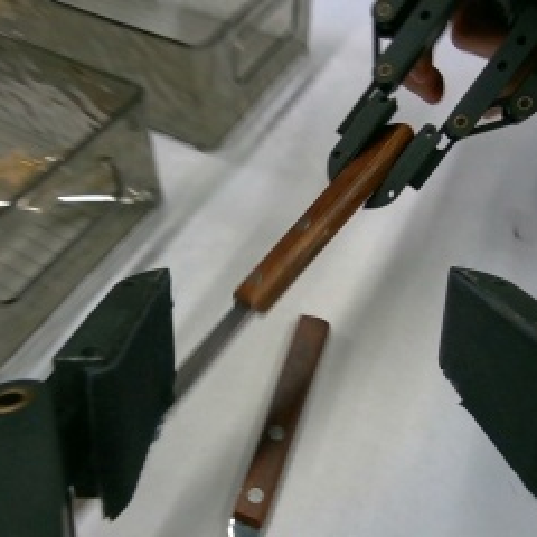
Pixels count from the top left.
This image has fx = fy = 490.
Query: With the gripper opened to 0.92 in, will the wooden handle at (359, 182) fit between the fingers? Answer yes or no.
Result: yes
